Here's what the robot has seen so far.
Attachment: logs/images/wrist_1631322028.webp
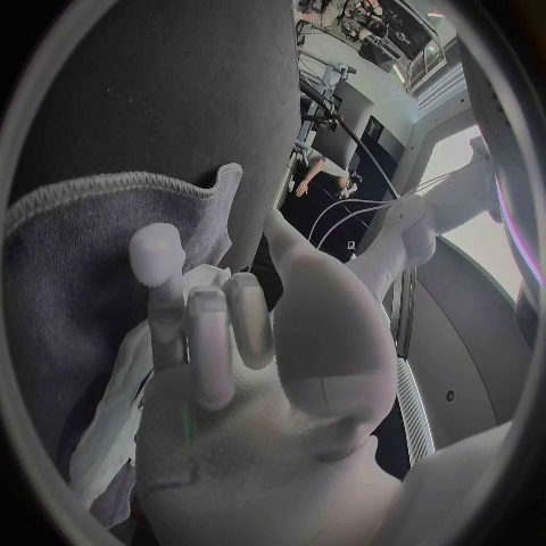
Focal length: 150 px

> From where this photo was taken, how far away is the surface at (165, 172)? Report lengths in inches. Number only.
2.7
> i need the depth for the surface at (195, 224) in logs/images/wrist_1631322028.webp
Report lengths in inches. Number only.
4.0
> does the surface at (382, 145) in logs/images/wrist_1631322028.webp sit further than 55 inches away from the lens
yes
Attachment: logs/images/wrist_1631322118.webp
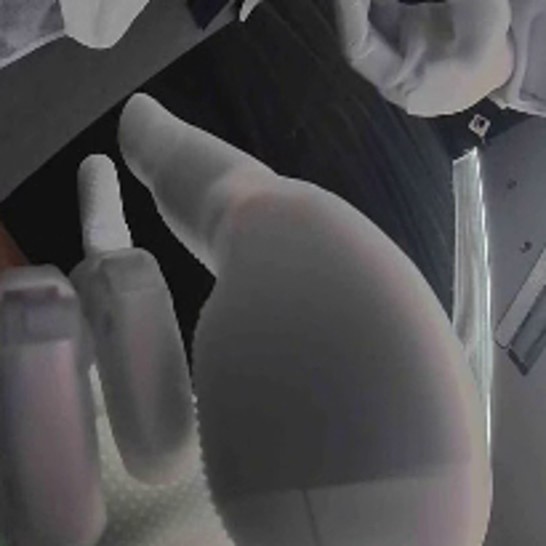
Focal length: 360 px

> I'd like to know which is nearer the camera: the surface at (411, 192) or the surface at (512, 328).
surface at (512, 328)
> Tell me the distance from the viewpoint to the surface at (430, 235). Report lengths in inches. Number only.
71.0
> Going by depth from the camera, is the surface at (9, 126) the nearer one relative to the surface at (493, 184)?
yes
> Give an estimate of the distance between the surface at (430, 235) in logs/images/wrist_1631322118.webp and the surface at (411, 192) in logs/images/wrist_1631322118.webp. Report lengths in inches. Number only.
8.7
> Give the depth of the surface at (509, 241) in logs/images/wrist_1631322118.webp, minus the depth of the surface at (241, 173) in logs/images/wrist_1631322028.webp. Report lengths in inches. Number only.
66.7
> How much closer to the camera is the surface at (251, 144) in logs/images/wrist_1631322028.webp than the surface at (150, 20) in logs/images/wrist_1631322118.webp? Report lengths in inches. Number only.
4.2
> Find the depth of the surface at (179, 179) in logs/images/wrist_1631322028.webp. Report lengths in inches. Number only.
3.2
